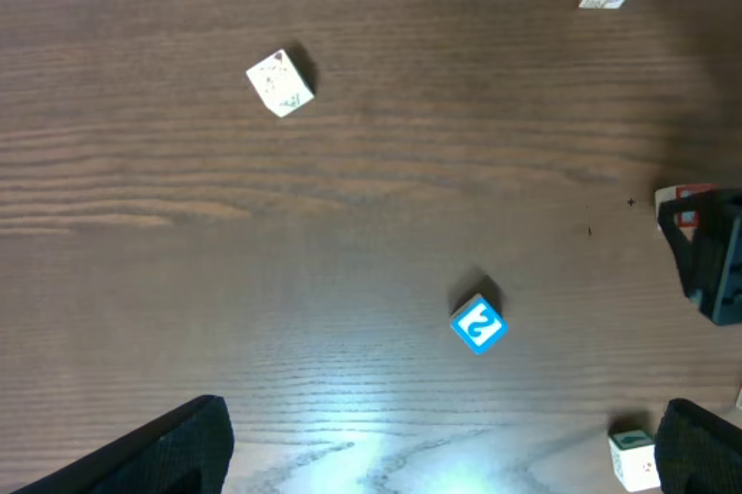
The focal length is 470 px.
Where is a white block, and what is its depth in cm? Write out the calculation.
Location: (284, 92)
Opposite edges: (261, 96), (297, 73)
Span in the image = sqrt((297 - 261)^2 + (96 - 73)^2) = 43 px
Physical span: about 3.0 cm
Depth = focal length * physical span / span in the image = 470 * 3.0 / 43 = 32.8 cm
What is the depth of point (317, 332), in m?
0.355
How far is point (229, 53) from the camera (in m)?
0.347
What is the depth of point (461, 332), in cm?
32.5
